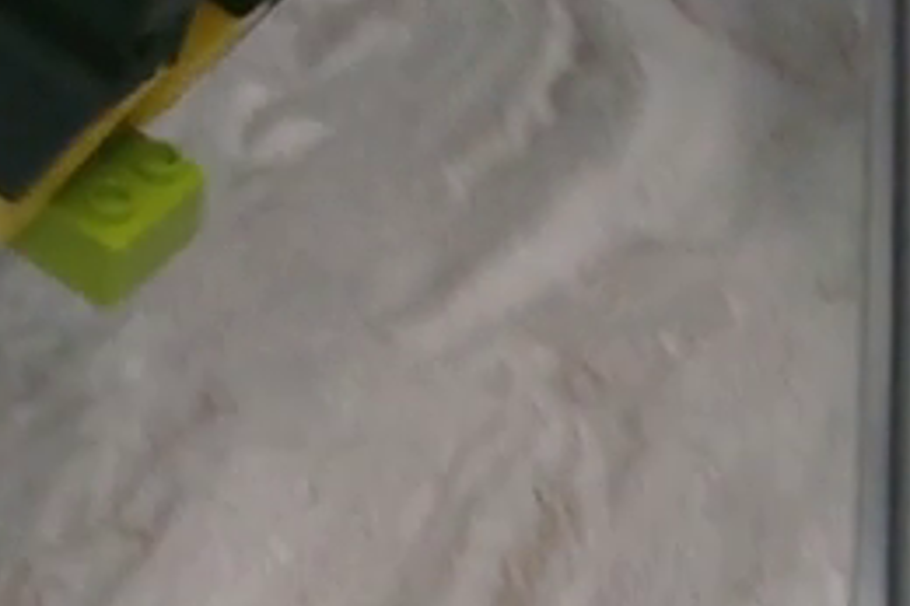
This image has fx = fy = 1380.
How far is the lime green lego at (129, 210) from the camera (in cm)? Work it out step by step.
Real span ~ 3.5 cm
Edge pixels: (63, 282), (180, 156)
Span in the image = sqrt((180 - 63)**2 + (282 - 156)**2) = 172 px
Distance from the camera = focal length * real span / span in the image = 1380 * 3.5 / 172 = 28.1 cm
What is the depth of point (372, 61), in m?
0.537
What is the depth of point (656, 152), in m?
0.480
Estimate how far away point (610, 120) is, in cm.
49.5
